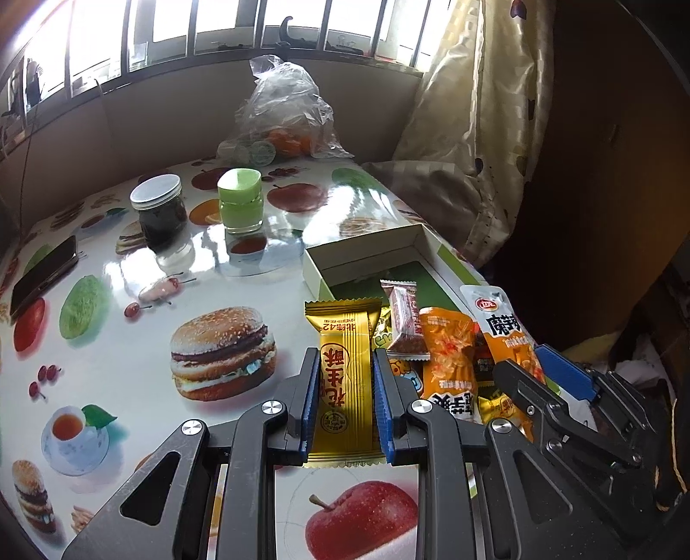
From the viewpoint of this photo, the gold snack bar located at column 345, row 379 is 10.5 centimeters away.
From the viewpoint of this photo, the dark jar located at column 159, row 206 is 24.1 centimeters away.
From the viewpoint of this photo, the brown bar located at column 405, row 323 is 19.0 centimeters away.
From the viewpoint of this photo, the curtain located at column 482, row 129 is 46.1 centimeters away.
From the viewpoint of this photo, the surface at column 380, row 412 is 8.5 centimeters away.
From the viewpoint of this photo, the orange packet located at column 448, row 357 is 18.6 centimeters away.
